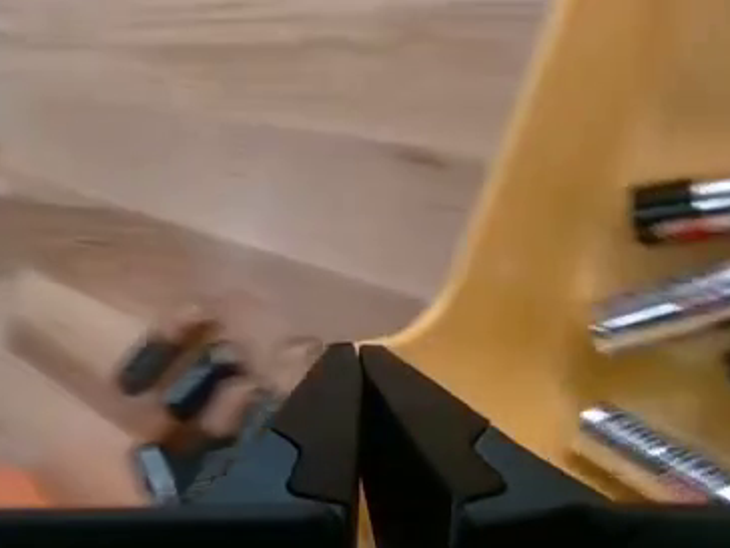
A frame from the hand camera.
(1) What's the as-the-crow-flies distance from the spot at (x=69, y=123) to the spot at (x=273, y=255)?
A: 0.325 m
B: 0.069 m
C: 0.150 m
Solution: C
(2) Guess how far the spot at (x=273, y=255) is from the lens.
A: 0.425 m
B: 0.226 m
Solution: B
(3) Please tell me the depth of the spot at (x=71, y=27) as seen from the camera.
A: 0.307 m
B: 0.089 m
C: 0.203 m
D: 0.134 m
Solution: A
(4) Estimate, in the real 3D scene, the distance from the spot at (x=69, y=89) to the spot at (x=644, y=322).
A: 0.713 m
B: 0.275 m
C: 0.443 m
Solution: B
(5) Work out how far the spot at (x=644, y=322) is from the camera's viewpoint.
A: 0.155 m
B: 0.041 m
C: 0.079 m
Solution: A
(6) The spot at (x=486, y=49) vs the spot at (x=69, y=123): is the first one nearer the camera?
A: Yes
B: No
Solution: A
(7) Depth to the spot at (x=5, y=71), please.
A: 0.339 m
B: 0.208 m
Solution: A
